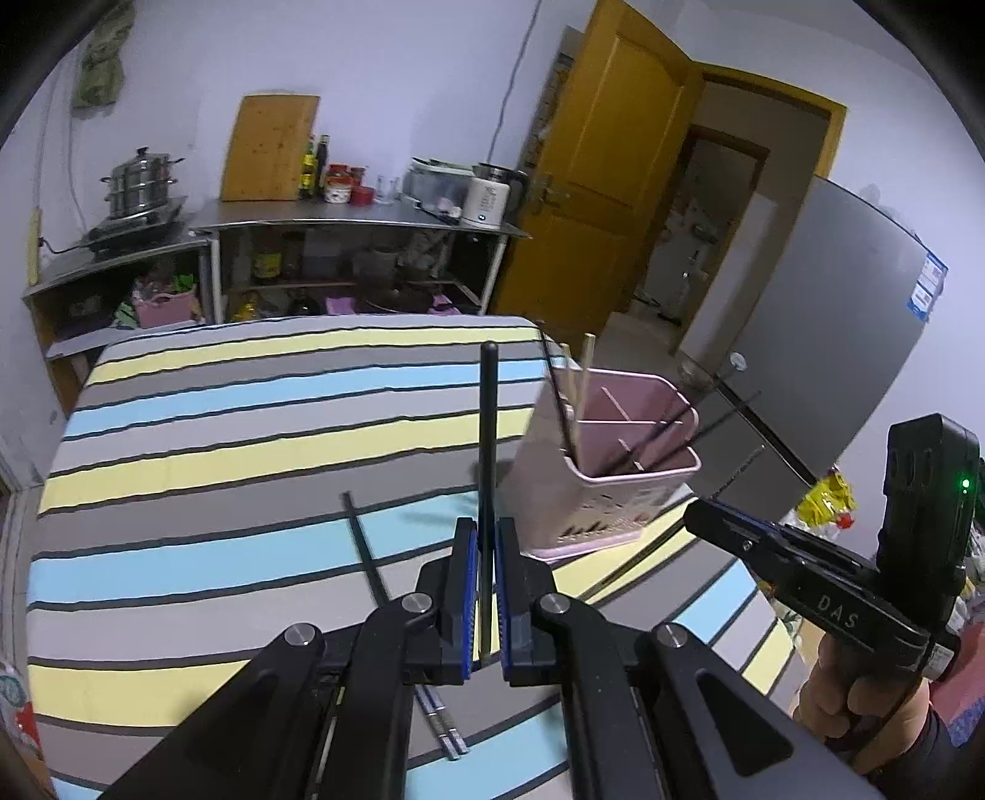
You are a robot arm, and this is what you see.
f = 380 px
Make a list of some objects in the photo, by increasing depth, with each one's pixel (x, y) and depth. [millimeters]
1. pink plastic basket: [558, 509]; 285 mm
2. white electric kettle: [495, 193]; 1125 mm
3. wooden door: [619, 128]; 1183 mm

